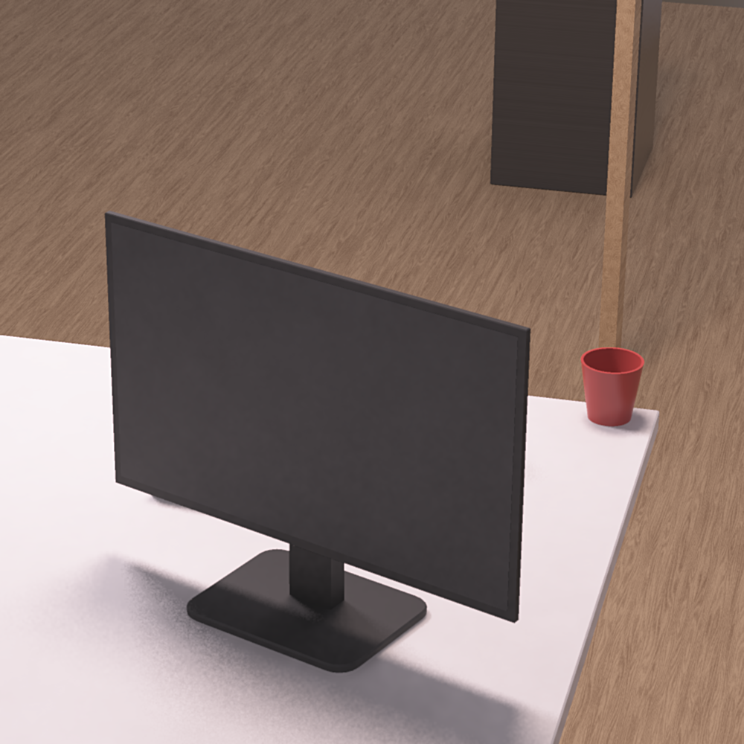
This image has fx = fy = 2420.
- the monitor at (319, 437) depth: 2.5 meters
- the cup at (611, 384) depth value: 3.0 meters
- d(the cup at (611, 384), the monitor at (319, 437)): 0.6 meters
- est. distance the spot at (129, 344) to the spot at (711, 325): 2.7 meters
